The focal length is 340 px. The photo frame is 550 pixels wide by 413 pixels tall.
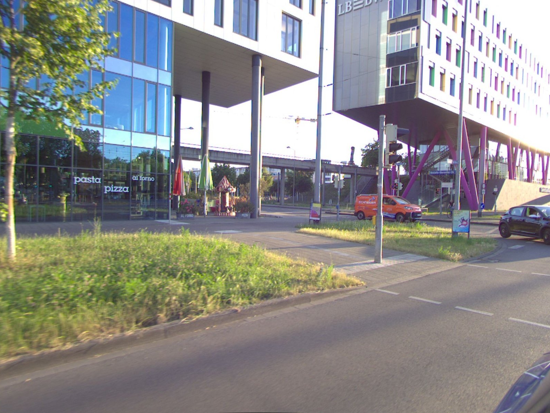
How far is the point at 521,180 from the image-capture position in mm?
60132

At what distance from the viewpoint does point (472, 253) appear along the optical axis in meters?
10.0

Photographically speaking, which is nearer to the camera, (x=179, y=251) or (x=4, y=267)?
(x=4, y=267)

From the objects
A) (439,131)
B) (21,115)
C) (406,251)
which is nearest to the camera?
(21,115)

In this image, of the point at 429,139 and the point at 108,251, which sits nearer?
the point at 108,251

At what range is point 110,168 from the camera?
16725 mm

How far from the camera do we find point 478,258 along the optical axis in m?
9.41

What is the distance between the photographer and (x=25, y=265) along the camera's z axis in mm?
5890

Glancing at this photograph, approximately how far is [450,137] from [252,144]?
42.1 m

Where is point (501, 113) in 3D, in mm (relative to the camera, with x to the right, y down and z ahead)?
(34171, -13520, 52894)

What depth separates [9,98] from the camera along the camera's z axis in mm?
5578

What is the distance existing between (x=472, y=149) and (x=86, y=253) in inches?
2416

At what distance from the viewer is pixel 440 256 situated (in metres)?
9.13

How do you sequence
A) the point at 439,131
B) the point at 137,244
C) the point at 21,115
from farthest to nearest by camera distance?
the point at 439,131, the point at 137,244, the point at 21,115

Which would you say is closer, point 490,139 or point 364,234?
point 364,234

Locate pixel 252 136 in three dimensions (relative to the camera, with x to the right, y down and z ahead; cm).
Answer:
(-156, -457, 2302)

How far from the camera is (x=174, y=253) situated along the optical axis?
6.11 meters

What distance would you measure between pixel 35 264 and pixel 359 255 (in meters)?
7.15

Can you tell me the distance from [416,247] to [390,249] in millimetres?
917

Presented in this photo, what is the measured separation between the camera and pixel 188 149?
140 ft

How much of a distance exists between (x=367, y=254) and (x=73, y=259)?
6.80 metres

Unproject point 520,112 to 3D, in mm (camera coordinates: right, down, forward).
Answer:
(40501, -14958, 58121)

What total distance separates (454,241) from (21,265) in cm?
1258
